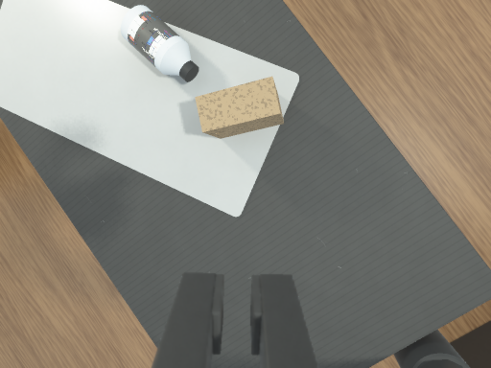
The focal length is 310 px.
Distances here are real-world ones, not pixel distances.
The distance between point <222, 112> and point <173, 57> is 13 cm.
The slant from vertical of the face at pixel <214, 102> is 90°.
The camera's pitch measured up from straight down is 11°.
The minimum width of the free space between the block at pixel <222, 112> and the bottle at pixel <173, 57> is 5 cm.
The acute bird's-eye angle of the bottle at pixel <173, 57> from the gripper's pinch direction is 41°.
